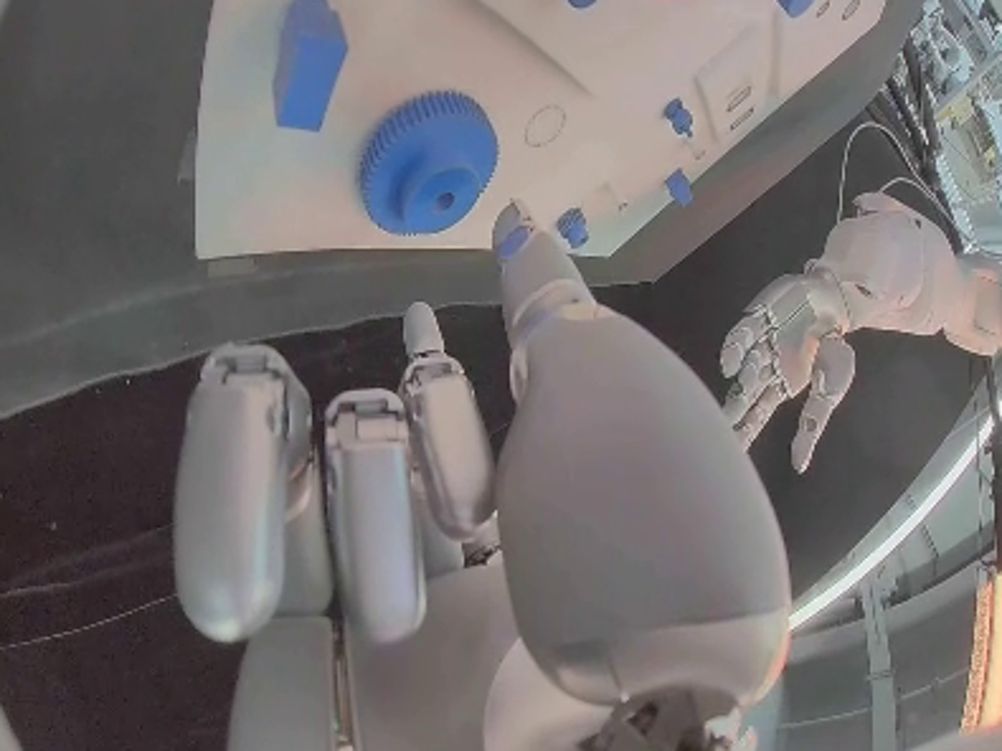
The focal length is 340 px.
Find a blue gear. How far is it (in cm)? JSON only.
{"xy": [429, 158], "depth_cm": 11.8}
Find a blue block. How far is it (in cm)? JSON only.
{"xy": [310, 41], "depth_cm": 5.4}
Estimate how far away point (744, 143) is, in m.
0.30
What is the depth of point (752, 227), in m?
0.65
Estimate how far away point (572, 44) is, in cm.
10.7
